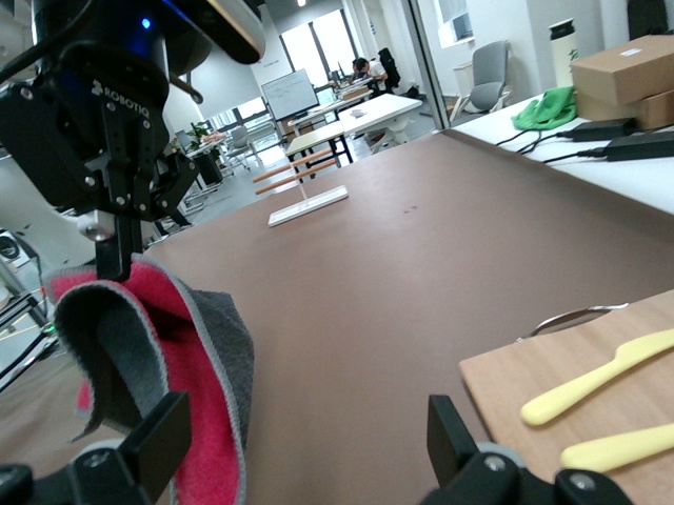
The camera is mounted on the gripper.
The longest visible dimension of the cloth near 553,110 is 0.139 m.
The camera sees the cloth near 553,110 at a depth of 1.035 m.
